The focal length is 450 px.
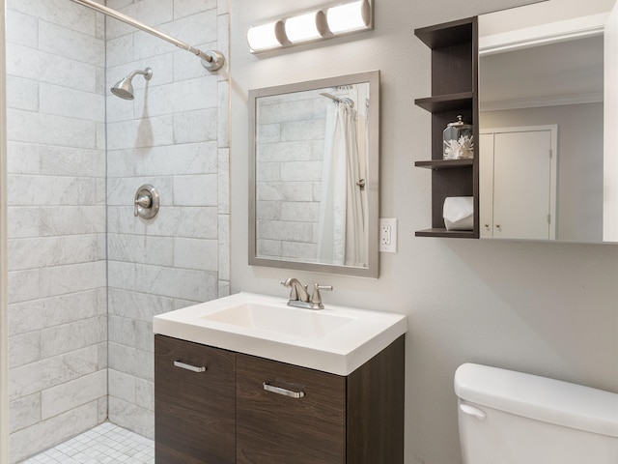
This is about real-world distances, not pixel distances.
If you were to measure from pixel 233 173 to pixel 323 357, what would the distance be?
1.14 metres

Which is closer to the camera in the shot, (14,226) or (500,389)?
(500,389)

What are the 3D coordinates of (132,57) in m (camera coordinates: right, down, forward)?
(-0.99, -0.98, 2.51)

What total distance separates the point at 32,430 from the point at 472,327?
7.50 feet

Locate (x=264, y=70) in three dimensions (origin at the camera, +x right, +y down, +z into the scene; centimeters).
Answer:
(-20, -73, 202)

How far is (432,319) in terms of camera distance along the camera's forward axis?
1.65 meters

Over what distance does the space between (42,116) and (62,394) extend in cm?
152

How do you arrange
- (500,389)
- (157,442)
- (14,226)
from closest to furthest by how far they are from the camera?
(500,389)
(157,442)
(14,226)

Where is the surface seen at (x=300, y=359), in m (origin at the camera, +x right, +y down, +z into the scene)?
(-0.02, 0.38, 1.34)

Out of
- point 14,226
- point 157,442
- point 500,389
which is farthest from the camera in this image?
point 14,226

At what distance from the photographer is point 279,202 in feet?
6.54

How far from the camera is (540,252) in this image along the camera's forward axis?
1.46 metres

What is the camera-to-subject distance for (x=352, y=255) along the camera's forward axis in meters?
1.80

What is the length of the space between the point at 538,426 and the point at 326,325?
0.77 meters

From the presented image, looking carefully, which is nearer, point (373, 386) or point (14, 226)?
point (373, 386)

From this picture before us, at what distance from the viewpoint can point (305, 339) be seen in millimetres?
1396

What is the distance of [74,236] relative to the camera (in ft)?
8.27

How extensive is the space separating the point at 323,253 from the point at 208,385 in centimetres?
68

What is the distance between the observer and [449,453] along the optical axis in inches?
64.1

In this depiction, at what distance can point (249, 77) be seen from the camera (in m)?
2.07

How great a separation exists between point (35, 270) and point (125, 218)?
20.5 inches

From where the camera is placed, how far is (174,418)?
5.44 feet
